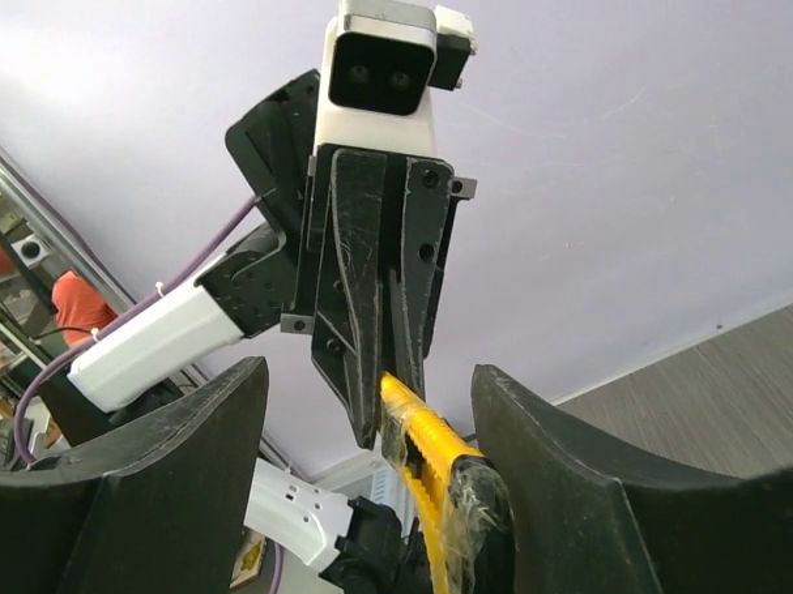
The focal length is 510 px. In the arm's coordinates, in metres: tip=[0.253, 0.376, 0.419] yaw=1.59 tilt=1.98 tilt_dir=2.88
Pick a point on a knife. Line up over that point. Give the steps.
Knife: pixel (447, 503)
Where the gripper would land: (395, 414)
Error right in the picture ≈ 0.013 m
Error up in the picture ≈ -0.051 m
Picture right, in the arm's axes = (cos(yaw), sin(yaw)) = (cos(1.59), sin(1.59)) = (-0.019, 1.000)
Picture up, in the arm's axes = (-sin(yaw), cos(yaw)) = (-1.000, -0.019)
Move = error right × picture right + error up × picture up = 0.013 × (-0.019, 1.000) + (-0.051) × (-1.000, -0.019) = (0.051, 0.014) m
New position = tip + move = (0.253, 0.376) + (0.051, 0.014) = (0.304, 0.390) m
Distance to move = √(0.051² + 0.014²) = 0.053 m
Lined up before moving (within 0.02 m)? 0.053 ≥ 0.02, so no
